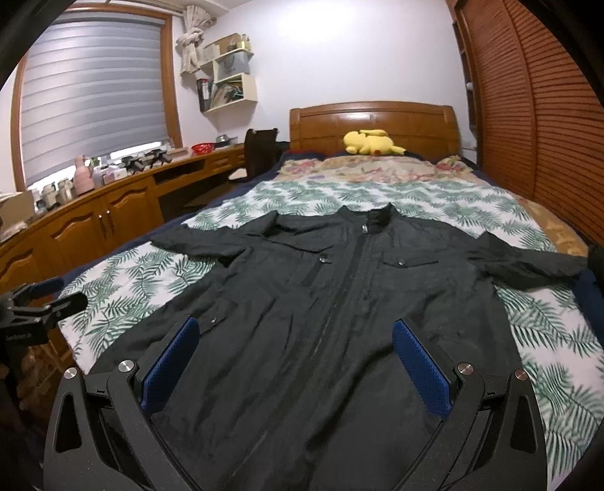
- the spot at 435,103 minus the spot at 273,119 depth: -0.56 m.
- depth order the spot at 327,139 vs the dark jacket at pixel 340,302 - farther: The spot at 327,139.
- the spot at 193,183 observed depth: 1.54 m.
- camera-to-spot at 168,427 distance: 0.14 m.
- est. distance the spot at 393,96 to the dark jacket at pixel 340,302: 1.96 m.
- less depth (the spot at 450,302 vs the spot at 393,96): The spot at 450,302.
